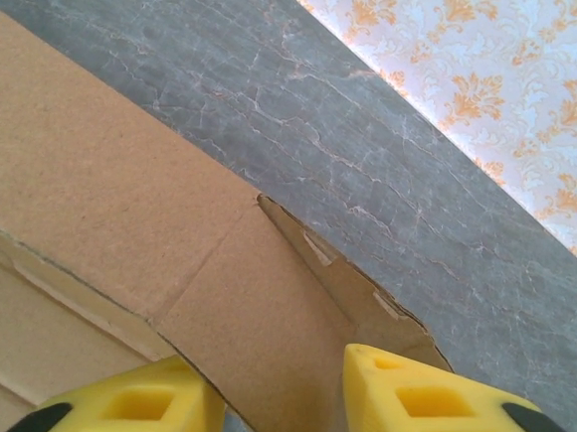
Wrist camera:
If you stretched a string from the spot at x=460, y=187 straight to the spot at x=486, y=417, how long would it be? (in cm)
roughly 34.8 cm
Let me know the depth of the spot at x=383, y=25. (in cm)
roughly 39.6 cm
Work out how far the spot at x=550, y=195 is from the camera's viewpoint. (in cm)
roughly 40.2 cm
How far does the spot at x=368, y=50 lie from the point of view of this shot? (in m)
roughly 0.416 m
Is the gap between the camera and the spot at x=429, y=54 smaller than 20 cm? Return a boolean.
false
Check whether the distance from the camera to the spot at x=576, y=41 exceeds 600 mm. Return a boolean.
false
